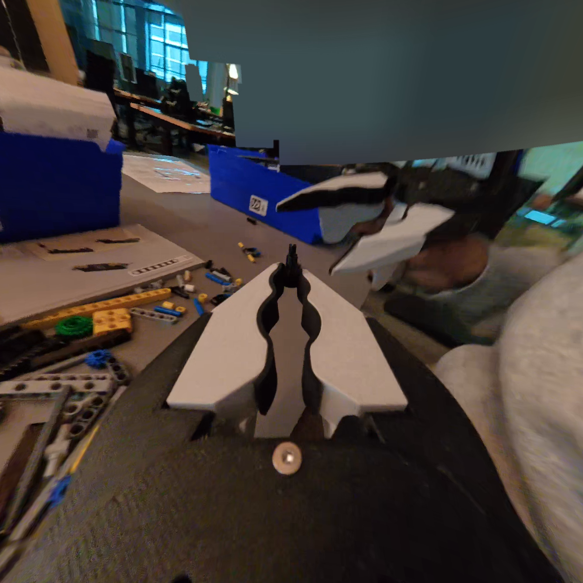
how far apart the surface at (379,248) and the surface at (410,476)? The distance separating the surface at (379,248) and the surface at (410,476) is roughly 126 mm.
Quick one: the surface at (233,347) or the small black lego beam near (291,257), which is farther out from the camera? Between the small black lego beam near (291,257) and the surface at (233,347), the object deeper in the scene is the small black lego beam near (291,257).
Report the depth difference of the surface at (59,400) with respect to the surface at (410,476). The depth of the surface at (59,400) minus the depth of the surface at (410,476) comes out to 88 mm.
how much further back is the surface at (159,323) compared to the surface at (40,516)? The surface at (159,323) is more remote from the camera than the surface at (40,516) by 108 mm.
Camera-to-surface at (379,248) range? Relative to the camera, the surface at (379,248) sits at a depth of 153 mm.
